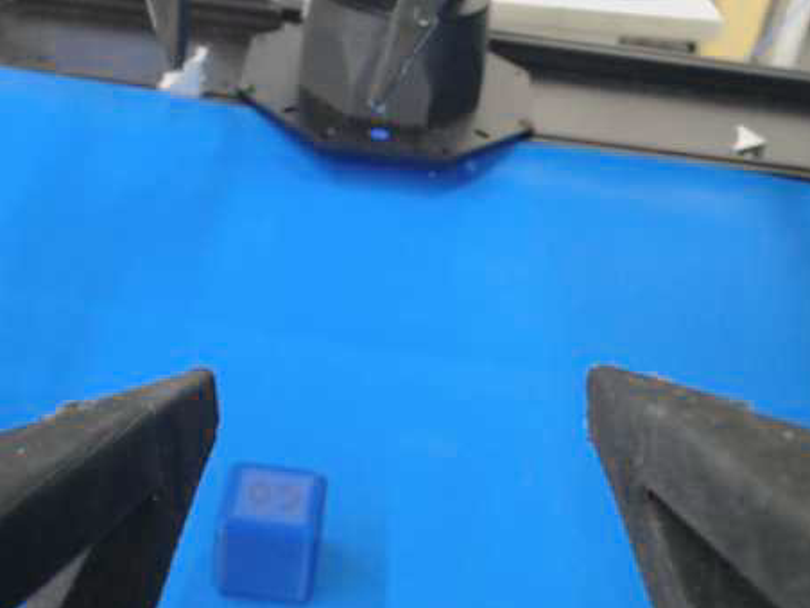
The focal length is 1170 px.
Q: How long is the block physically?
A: 5.4 centimetres.
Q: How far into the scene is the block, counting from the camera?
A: 44.1 centimetres.
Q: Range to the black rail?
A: 91.8 centimetres.
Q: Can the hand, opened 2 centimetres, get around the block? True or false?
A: False.
